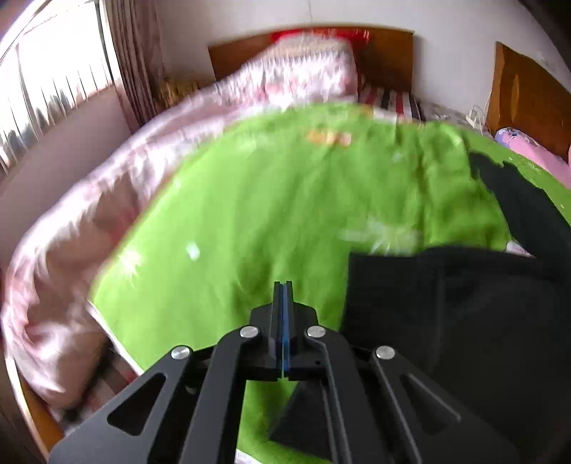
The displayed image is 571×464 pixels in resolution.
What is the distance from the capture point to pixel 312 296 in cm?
13.3

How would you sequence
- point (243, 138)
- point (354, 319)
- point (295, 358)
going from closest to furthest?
point (295, 358) < point (354, 319) < point (243, 138)

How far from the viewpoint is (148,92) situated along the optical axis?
116.2 cm

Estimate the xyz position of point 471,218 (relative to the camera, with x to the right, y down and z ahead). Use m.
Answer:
(0.161, -0.015, 0.139)

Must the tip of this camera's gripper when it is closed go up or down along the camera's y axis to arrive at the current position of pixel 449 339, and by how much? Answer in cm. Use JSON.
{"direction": "down", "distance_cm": 2.7}

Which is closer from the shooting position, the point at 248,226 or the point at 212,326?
the point at 212,326

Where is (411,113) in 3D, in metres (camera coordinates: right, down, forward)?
(0.616, -0.592, 0.820)

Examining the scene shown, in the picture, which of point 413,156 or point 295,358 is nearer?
point 295,358

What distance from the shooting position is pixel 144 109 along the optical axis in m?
1.202

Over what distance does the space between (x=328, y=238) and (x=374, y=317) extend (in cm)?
6.3

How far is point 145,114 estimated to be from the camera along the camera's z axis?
1.231 metres

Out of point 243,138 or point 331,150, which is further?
point 243,138

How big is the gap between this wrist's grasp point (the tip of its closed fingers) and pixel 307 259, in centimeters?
2.9

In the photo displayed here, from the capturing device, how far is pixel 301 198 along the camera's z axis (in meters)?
0.173

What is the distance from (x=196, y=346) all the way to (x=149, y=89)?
184.6 centimetres

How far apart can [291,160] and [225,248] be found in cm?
10.4

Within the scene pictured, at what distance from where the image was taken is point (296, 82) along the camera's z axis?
0.833 m

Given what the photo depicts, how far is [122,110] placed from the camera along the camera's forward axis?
1.134 metres

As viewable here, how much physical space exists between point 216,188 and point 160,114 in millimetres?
1630

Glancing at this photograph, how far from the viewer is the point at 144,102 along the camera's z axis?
3.870 feet

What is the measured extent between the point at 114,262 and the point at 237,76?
119.7 centimetres

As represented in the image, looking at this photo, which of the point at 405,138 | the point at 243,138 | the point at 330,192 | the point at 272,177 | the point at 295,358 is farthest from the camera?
the point at 243,138

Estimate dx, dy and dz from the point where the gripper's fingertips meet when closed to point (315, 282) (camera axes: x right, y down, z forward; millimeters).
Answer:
(19, -5, 6)

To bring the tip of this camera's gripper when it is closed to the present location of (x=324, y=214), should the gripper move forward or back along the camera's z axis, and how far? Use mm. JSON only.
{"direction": "forward", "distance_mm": 30}

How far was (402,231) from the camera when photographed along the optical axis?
14.2cm

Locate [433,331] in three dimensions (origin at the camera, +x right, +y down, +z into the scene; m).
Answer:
(0.088, 0.057, 0.100)

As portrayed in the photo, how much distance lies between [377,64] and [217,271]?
4.926 feet
